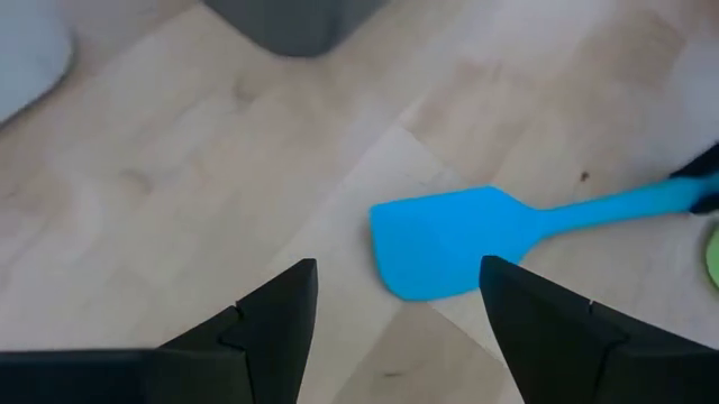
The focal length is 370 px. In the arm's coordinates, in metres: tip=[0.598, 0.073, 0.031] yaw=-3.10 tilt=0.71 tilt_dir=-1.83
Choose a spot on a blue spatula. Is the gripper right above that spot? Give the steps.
Blue spatula: at (451, 238)
Going straight down, the gripper lands at: (378, 277)
Error right in the picture ≈ 0.027 m
Error up in the picture ≈ 0.014 m
Picture right, in the arm's axes = (cos(yaw), sin(yaw)) = (cos(-3.10), sin(-3.10)) = (-0.999, -0.042)
Picture up, in the arm's axes = (-sin(yaw), cos(yaw)) = (0.042, -0.999)
Move = error right * picture right + error up * picture up = 0.027 * (-0.999, -0.042) + 0.014 * (0.042, -0.999) = (-0.026, -0.015) m
Goal = tip + move = (0.598, 0.073) + (-0.026, -0.015) = (0.572, 0.058) m
Length of the move = sqrt((-0.026)^2 + (-0.015)^2) = 0.030 m
Lined up (within 0.02 m)? 0.030 >= 0.02, so no
